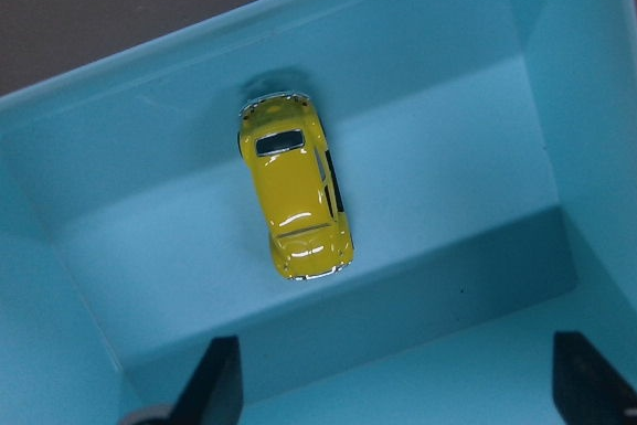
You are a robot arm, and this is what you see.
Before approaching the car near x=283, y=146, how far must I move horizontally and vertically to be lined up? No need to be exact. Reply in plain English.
About 2 inches to the left and 2 inches up.
